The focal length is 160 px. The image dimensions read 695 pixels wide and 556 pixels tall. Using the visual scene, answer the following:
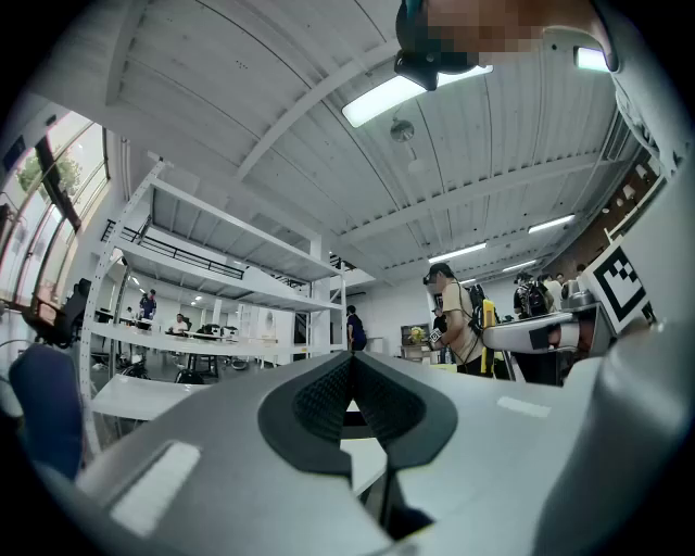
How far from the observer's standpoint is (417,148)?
4.766 feet

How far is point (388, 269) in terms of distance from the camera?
14.537 feet

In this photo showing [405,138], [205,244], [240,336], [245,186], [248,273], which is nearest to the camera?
[405,138]

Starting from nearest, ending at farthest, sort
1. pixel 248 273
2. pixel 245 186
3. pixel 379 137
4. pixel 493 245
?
pixel 379 137
pixel 245 186
pixel 493 245
pixel 248 273

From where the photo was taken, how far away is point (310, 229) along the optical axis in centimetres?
234.3

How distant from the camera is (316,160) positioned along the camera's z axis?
1.556 metres

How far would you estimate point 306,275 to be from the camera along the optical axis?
1.964m

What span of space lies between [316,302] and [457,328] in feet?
3.835

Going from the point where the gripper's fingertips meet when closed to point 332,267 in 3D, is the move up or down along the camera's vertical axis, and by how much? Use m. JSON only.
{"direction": "up", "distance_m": 0.137}

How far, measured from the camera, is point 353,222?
259.3cm

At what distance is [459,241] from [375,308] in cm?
310.0

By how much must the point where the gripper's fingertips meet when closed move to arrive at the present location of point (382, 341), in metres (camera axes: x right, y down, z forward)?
(0.986, 1.948, 4.556)

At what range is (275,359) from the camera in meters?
3.652

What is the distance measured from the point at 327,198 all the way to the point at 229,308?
6.394 meters

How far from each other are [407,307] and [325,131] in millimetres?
4669

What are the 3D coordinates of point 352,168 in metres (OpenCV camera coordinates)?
(0.031, -1.230, 1.697)

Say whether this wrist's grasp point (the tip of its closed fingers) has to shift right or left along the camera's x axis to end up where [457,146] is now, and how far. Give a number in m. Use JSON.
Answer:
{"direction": "right", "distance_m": 1.216}

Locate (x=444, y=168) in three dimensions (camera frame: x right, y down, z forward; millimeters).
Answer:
(1192, -1337, 1673)

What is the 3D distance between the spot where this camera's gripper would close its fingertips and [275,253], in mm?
1507

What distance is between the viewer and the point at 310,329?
79.62 inches

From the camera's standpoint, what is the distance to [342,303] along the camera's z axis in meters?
1.811

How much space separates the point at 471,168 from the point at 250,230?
259.6 cm

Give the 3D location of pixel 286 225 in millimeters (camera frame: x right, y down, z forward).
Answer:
(-896, -704, 2169)

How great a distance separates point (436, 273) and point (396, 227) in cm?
168.8

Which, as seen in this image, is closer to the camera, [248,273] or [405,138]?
[405,138]

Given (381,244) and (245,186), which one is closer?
(245,186)

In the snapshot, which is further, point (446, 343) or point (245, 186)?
point (245, 186)
